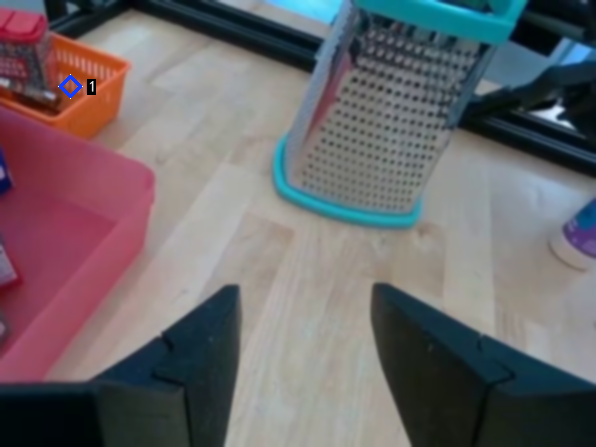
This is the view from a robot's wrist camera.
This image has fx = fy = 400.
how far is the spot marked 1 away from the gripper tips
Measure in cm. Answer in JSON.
{"answer_cm": 40.0}
